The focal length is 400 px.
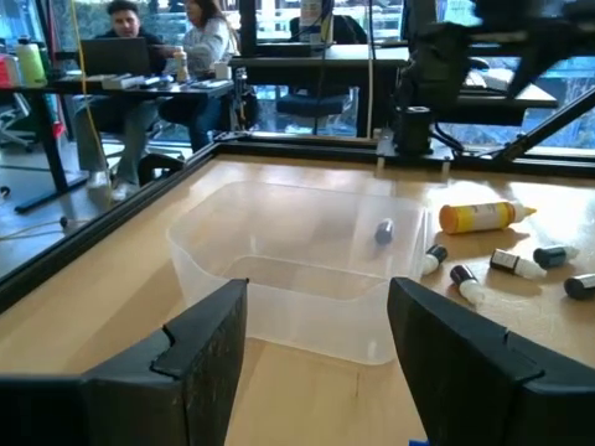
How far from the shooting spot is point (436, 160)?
68.7 centimetres

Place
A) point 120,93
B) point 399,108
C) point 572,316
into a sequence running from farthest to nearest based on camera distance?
point 120,93, point 399,108, point 572,316

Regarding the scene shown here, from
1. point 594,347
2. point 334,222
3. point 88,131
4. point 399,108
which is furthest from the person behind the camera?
point 88,131

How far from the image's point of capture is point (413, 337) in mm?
89

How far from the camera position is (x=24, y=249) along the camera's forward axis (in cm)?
201.2

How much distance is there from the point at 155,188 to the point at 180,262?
0.295m

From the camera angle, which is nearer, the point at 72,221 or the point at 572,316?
the point at 572,316

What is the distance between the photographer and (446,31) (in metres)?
0.487

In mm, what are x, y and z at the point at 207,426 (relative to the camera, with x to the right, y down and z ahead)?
(-16, 36, 69)

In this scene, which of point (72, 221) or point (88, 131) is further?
point (88, 131)

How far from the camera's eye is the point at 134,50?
83.00 inches

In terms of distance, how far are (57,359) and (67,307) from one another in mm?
68

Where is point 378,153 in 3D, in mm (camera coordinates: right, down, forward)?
(141, -123, 713)

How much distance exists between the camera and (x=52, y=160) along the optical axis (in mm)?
2711

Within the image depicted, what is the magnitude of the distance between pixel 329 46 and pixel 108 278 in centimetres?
96.5

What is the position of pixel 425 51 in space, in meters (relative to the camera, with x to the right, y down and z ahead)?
(0.157, -0.211, 0.502)

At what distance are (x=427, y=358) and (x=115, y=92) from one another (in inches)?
84.71

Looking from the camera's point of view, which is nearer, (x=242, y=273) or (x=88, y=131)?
(x=242, y=273)

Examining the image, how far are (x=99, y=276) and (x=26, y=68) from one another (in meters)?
2.209

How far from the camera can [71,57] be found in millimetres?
2301

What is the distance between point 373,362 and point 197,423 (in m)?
0.256

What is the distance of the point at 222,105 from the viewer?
2.171 m

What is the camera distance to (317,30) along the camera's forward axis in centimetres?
129.1
